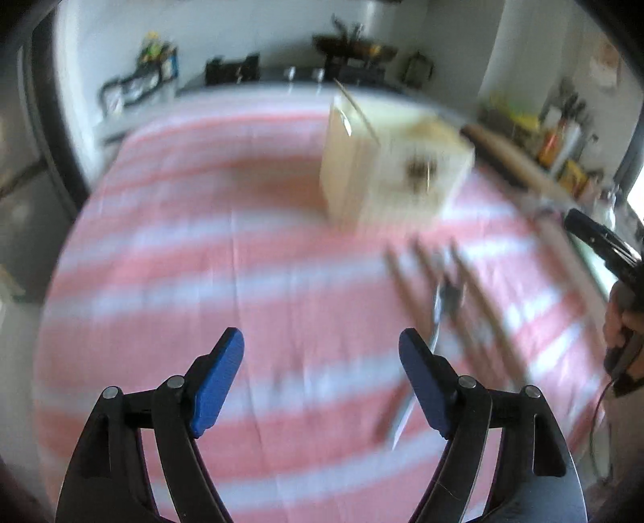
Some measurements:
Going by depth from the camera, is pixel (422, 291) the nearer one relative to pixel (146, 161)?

Yep

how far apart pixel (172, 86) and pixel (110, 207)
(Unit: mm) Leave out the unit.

613

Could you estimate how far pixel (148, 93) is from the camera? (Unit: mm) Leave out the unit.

524

